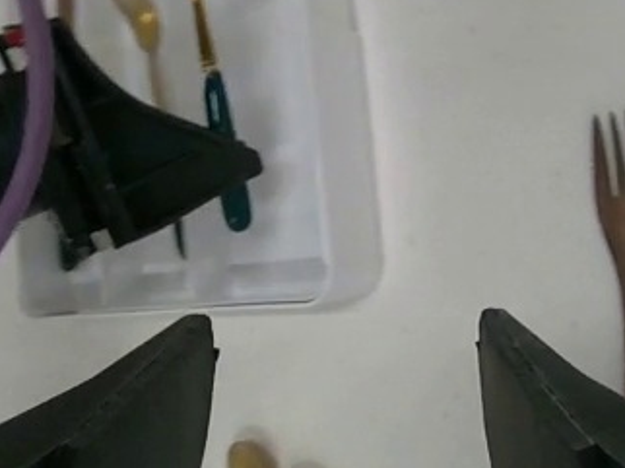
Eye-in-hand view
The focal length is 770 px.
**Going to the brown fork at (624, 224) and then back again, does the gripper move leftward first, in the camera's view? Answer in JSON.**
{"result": "no"}

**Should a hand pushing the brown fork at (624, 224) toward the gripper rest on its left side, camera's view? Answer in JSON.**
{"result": "no"}

